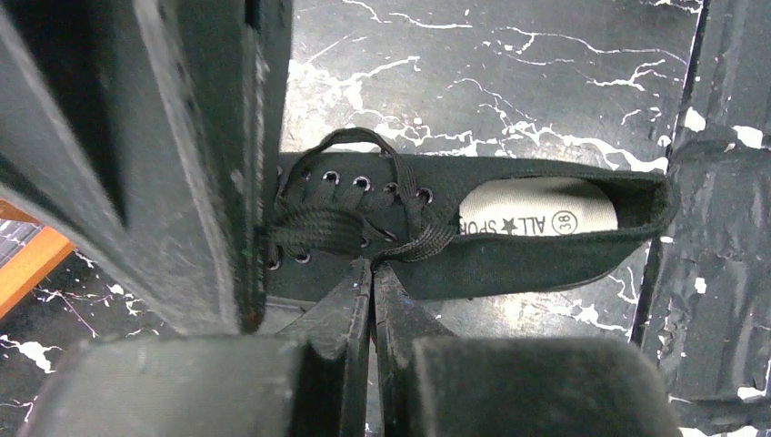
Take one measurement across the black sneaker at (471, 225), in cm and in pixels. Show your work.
Physical span ≈ 6.7 cm
Opposite edges: (460, 297), (482, 157)
Apparent span = √((482 - 460)² + (297 - 157)²) = 142 px
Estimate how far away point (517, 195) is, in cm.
20.8
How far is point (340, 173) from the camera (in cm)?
19.4
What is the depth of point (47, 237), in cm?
23.7
